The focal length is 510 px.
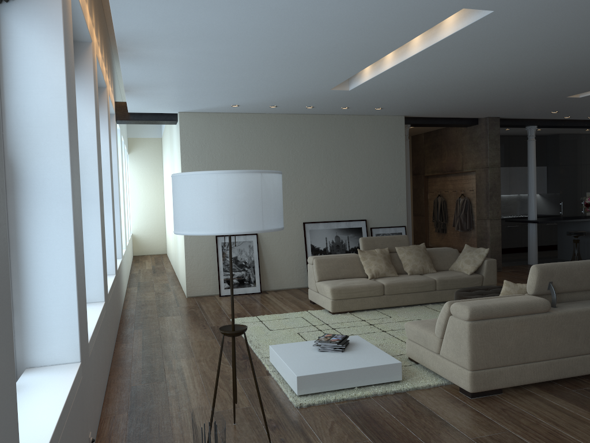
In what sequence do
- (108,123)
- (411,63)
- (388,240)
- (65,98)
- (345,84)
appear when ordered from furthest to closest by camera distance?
(388,240), (345,84), (108,123), (411,63), (65,98)

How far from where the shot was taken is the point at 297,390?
3.94 meters

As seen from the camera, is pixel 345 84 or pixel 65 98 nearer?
pixel 65 98

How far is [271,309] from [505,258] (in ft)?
23.0

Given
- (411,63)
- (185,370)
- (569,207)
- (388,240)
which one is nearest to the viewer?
(185,370)

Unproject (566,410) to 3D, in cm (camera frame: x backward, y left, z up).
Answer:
(-359, -191, -133)

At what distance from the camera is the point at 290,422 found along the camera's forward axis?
3.55 metres

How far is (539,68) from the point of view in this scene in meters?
6.08

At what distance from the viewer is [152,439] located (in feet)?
11.0

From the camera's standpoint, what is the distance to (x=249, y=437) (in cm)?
335

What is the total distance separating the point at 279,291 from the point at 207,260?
1320 mm

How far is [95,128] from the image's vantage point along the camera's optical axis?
4.56 m

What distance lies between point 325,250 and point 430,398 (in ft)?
16.6

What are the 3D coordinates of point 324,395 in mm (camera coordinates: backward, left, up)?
(-3973, -231, -1351)

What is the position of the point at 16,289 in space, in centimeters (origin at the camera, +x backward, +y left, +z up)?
(-276, 151, -37)

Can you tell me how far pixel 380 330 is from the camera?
5.82 meters

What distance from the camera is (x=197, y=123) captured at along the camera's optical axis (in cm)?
827

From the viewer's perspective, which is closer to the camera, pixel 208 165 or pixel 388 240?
pixel 388 240

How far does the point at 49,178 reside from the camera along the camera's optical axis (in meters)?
2.79

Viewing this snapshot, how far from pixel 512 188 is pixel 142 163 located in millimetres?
10394

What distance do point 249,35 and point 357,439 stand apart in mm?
3361

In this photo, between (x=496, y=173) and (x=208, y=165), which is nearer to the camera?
(x=208, y=165)

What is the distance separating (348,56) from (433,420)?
11.7 ft
